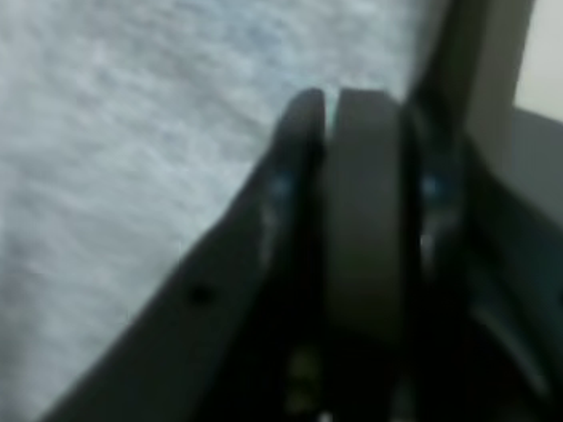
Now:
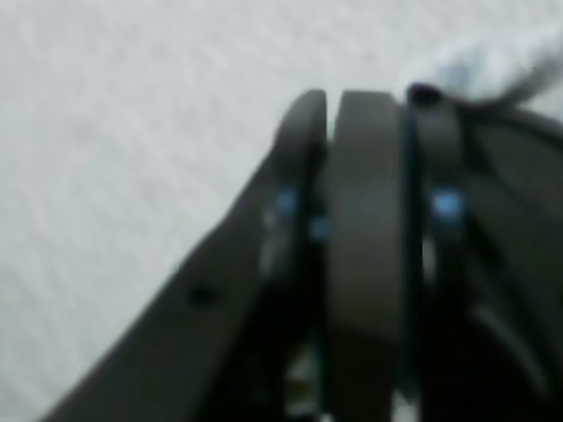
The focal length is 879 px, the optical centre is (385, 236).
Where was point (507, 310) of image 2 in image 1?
on the gripper
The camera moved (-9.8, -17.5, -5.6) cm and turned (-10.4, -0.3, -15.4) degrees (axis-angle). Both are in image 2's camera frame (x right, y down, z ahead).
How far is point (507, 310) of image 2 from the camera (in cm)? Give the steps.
Match in image 1: it moves with the camera, so can't triangulate
Estimated depth ≈ 8.4 cm
